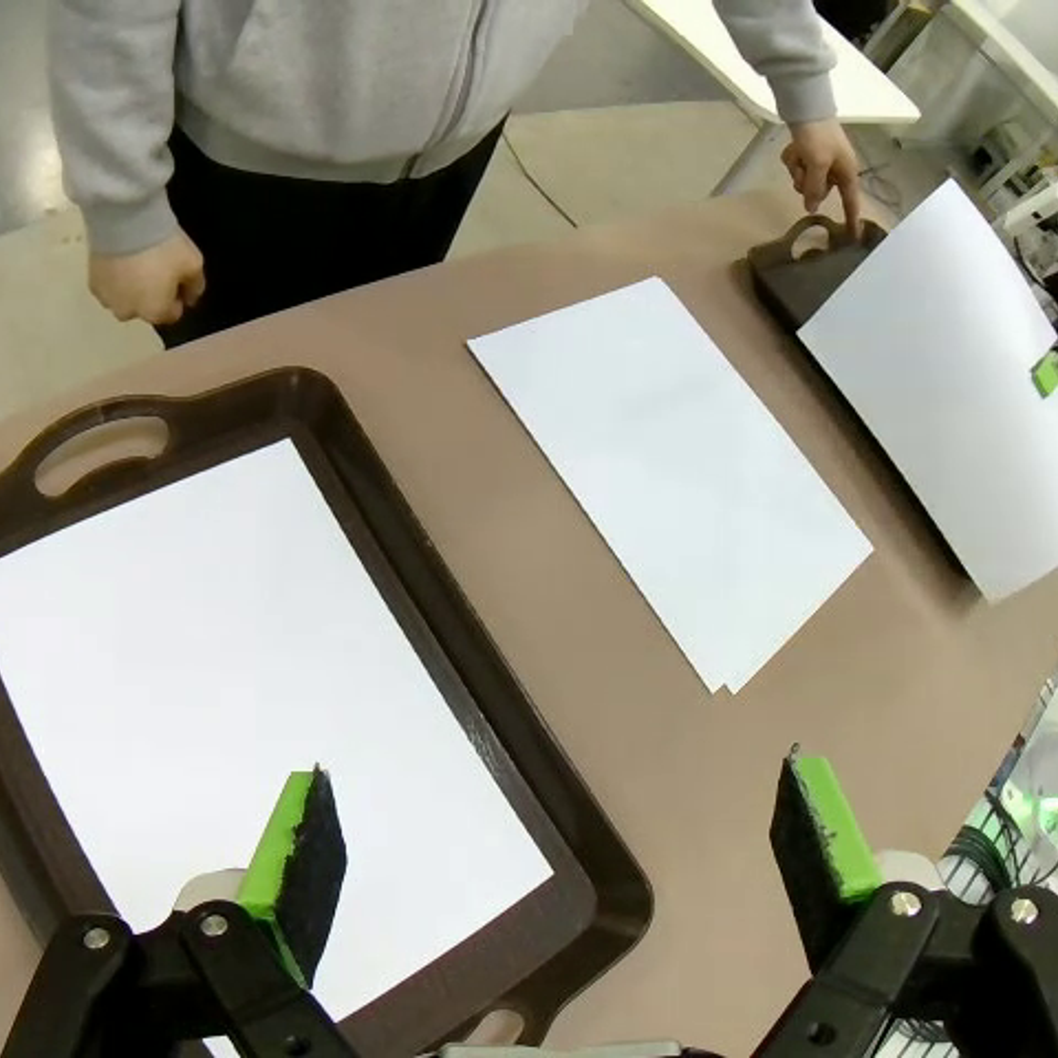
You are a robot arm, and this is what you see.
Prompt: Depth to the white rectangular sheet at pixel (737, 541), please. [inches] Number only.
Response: 22.5

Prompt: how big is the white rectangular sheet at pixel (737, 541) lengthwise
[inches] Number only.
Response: 11.8

